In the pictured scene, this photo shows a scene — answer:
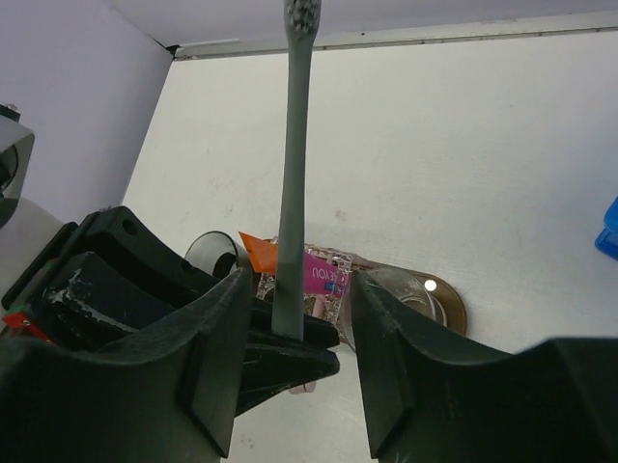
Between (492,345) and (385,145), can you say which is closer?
(492,345)

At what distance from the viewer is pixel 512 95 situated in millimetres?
446

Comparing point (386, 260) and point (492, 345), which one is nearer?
point (492, 345)

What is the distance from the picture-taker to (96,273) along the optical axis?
0.447 ft

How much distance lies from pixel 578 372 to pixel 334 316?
0.345 metres

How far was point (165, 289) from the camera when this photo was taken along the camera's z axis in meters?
0.163

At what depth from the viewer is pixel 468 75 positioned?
0.477 m

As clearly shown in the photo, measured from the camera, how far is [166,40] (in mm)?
802

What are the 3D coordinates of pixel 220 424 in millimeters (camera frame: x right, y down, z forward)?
(-23, 51, 98)

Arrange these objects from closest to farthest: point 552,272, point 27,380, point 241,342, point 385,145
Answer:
point 27,380 → point 241,342 → point 552,272 → point 385,145

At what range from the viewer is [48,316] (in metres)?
0.126

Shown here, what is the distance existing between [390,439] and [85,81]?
0.839 m

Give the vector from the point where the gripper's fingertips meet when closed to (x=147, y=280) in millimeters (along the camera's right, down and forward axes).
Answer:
(-64, 2, 10)

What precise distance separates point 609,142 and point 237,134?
511 millimetres

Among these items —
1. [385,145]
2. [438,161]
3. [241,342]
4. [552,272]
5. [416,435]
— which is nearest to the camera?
[416,435]

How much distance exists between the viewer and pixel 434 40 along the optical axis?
1.711 ft

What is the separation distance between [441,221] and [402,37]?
288 millimetres

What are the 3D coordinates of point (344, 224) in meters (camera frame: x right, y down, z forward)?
(0.050, -0.008, 0.510)

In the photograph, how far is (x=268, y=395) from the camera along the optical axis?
18.0 centimetres

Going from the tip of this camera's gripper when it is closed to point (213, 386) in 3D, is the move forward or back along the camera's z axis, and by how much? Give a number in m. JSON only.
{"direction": "back", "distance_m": 0.059}

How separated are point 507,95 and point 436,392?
487 millimetres

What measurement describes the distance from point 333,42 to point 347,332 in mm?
475

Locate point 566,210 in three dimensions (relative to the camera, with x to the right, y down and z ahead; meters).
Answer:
(0.269, -0.020, 0.390)

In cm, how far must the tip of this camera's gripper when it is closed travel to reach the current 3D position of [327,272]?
22.5

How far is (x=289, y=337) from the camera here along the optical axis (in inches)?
6.76

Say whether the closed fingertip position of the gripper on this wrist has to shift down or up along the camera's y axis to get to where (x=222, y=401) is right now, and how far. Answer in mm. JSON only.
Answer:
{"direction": "down", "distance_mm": 27}

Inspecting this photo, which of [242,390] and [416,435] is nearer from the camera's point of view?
[416,435]
